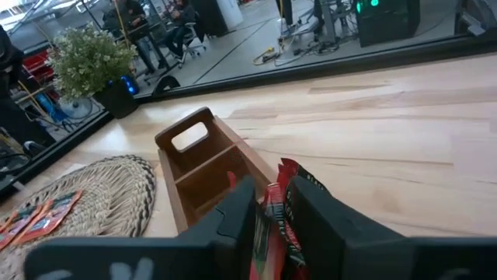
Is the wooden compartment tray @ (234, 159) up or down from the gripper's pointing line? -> down
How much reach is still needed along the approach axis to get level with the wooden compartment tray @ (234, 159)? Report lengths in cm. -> 11.3 centimetres
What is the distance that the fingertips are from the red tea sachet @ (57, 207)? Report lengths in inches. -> 15.0 inches
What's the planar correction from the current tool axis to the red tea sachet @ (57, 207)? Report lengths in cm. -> left 28.2 centimetres and down 15.6 centimetres
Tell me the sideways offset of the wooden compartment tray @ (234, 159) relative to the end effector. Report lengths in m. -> left 0.025 metres
